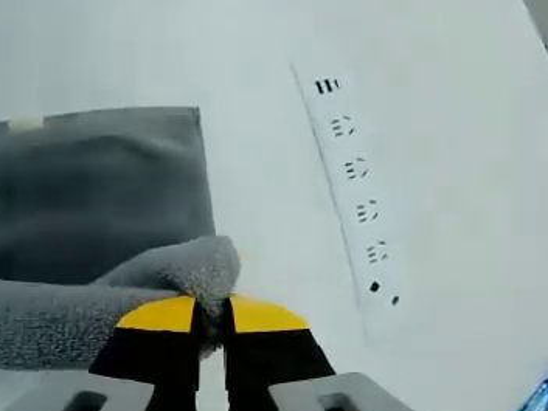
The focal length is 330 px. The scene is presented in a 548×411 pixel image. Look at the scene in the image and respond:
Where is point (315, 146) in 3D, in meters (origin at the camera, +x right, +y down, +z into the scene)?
(0.039, -0.052, 0.295)

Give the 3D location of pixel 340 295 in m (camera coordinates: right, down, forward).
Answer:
(0.064, 0.084, 0.297)

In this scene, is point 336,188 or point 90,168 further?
point 336,188

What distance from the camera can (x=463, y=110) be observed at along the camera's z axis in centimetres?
35.3

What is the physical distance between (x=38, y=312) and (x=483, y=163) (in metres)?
0.46

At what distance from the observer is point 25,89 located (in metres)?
0.22

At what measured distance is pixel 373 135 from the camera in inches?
12.29

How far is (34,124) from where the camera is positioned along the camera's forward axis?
0.23 m

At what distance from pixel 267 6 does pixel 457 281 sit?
0.37 metres

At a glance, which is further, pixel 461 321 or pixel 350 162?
pixel 461 321

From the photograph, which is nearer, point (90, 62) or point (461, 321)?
point (90, 62)

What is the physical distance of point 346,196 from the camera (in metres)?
0.30

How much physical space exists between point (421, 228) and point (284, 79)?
0.678 feet

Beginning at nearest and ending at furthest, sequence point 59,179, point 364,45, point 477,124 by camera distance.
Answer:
point 59,179, point 364,45, point 477,124

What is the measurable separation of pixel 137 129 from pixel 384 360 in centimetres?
33.4

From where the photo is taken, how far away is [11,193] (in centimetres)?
21.4

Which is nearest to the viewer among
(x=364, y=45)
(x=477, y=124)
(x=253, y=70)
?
(x=253, y=70)

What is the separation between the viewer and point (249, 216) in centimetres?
27.6

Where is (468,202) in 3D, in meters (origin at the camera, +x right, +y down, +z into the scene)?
(0.235, 0.006, 0.346)

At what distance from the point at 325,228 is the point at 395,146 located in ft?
0.37

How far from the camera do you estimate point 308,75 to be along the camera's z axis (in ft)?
0.97

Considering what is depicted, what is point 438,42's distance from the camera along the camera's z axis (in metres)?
0.35

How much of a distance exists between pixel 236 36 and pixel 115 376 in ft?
0.97
